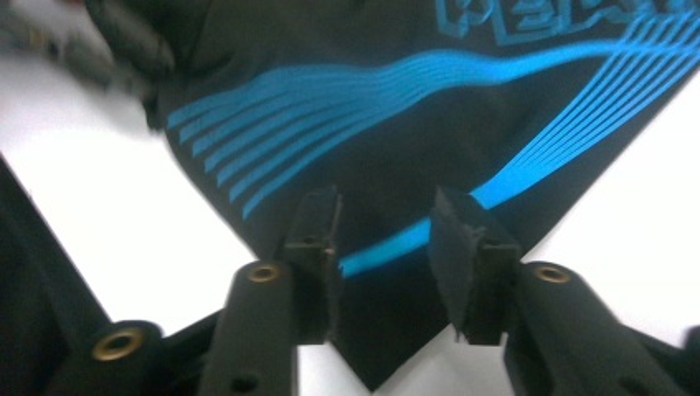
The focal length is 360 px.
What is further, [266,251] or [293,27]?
[293,27]

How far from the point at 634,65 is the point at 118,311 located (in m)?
0.253

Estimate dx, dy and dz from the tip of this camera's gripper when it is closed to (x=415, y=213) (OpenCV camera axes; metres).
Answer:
(0.017, 0.000, 0.030)

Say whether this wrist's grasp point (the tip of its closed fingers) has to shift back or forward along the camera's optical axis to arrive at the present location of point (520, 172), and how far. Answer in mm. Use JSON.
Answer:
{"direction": "forward", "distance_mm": 29}

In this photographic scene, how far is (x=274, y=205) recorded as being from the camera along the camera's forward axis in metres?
0.161

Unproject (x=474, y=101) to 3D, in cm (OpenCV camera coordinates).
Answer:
(5.8, -4.4, 16.6)

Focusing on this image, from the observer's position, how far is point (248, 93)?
0.180 meters

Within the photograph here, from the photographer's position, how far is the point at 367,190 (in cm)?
15.4

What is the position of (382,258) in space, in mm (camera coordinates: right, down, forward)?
(12, 22, 132)

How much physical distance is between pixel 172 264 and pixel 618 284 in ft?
0.590

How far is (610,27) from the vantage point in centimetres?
17.0

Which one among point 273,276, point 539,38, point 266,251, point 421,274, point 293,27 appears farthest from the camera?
point 293,27

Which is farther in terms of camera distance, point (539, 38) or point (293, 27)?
point (293, 27)

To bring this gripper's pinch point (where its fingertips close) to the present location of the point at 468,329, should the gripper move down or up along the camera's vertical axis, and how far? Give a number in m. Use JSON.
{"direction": "down", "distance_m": 0.022}

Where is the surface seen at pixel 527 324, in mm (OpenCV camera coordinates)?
(30, 22, 61)

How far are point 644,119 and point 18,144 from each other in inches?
12.45

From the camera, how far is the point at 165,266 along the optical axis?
0.158 metres

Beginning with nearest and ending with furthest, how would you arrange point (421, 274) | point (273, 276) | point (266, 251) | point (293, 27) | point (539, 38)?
1. point (273, 276)
2. point (421, 274)
3. point (266, 251)
4. point (539, 38)
5. point (293, 27)

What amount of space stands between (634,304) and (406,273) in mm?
84

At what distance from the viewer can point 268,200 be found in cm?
16.3

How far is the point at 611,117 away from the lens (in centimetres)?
15.3

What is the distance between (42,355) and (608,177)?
0.263 m

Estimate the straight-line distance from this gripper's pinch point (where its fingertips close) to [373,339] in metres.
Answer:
0.041

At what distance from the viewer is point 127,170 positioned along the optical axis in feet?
0.598

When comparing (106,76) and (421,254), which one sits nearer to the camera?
(421,254)

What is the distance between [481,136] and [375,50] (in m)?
0.072

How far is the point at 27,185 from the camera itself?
7.34 inches
